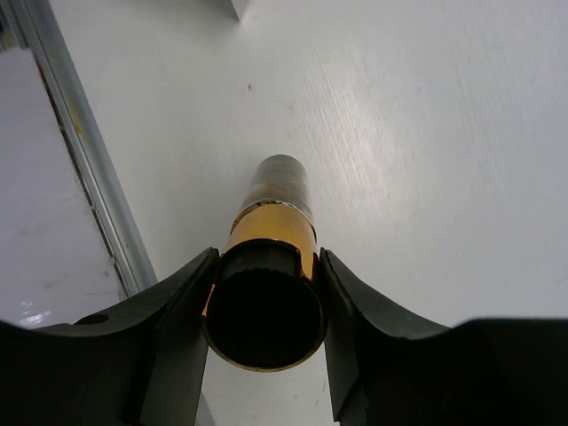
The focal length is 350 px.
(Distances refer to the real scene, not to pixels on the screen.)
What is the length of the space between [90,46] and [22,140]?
12.9cm

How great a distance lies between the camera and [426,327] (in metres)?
0.071

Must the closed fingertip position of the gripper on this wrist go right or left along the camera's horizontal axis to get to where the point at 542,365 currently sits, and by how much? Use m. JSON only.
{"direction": "right", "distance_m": 0.030}

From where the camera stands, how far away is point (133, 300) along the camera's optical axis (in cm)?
9.0

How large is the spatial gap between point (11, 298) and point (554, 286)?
2.040 feet

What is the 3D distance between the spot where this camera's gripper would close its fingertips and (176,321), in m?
0.066

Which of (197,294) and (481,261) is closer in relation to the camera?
(197,294)

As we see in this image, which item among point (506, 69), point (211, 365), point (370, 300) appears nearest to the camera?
point (370, 300)

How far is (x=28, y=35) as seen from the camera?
1.224 ft

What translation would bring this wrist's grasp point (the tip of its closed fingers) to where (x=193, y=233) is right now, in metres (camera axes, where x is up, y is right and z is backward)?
(-0.001, -0.097, -0.243)

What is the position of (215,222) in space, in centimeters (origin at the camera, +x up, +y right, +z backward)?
(-0.4, -7.7, -38.9)

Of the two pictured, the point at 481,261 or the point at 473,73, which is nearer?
the point at 473,73

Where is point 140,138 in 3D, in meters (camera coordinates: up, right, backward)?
(0.088, -0.159, -0.382)

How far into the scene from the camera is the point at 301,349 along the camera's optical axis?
0.120 meters

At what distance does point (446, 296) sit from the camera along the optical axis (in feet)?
1.271

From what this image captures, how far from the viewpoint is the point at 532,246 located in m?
0.376

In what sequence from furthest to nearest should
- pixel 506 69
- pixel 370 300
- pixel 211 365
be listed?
pixel 211 365 → pixel 506 69 → pixel 370 300

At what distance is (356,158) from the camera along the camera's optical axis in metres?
0.374

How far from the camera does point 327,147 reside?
0.374 m

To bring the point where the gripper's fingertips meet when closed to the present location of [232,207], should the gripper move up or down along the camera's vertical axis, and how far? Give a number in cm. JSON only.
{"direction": "up", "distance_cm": 2.9}

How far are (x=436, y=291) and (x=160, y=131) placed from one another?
35.4 centimetres

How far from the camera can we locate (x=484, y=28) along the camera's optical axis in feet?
1.156

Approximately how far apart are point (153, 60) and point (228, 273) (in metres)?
0.342

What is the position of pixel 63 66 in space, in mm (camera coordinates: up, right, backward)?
(167, -242, -376)

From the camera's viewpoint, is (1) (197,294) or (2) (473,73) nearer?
(1) (197,294)

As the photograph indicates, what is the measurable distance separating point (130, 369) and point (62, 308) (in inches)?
16.61

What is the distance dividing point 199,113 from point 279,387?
0.328 m
